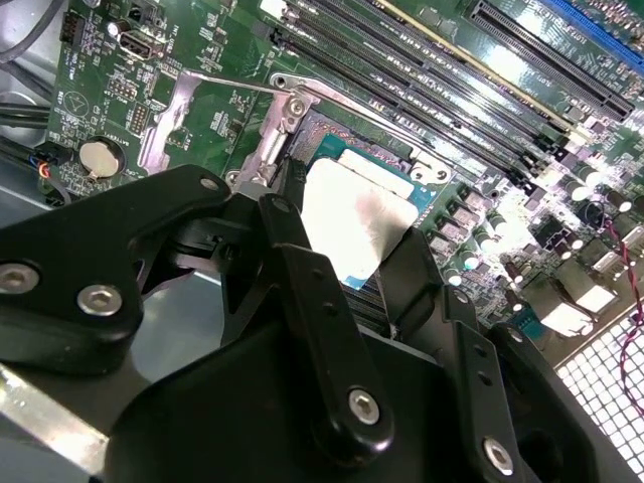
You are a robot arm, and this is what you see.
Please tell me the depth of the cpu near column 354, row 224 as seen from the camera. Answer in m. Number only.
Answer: 0.15
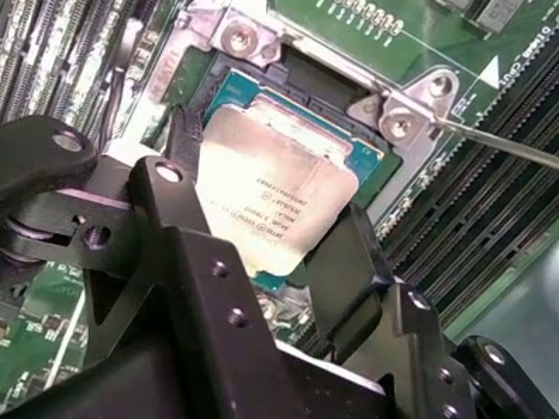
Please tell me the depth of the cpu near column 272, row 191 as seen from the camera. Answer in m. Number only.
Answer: 0.15
